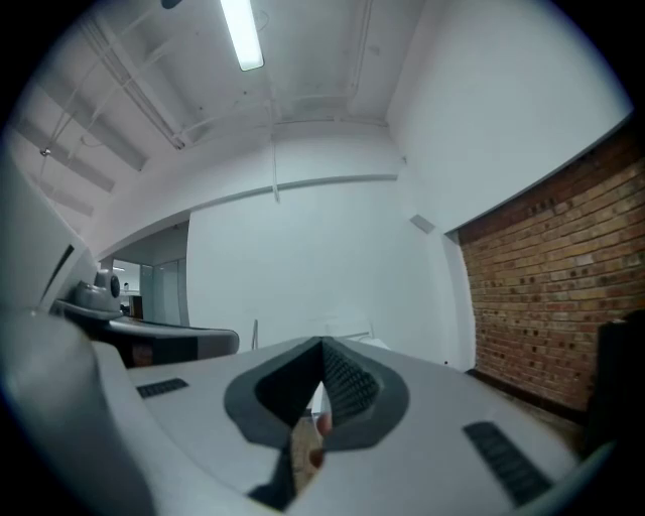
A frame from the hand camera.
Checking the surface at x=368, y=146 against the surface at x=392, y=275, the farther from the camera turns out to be the surface at x=368, y=146.
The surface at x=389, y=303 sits one hundred sixteen centimetres from the camera.
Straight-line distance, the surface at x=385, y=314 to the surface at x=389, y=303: ten centimetres.
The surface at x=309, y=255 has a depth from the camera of one hundred twenty-three centimetres.
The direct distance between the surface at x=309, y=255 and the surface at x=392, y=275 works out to seventy-one centimetres.
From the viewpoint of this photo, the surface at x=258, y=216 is one hundred twenty-nine centimetres away.
